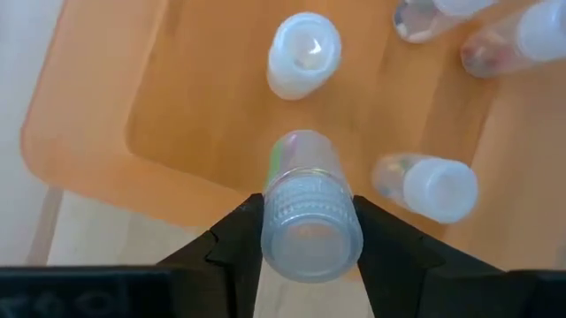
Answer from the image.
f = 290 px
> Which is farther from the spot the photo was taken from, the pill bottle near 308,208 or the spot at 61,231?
The spot at 61,231.
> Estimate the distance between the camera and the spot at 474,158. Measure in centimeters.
20.9 cm.
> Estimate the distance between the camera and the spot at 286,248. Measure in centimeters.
8.6 cm.
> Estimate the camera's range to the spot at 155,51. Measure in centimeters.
18.4 cm.
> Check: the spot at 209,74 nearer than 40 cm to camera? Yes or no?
Yes.
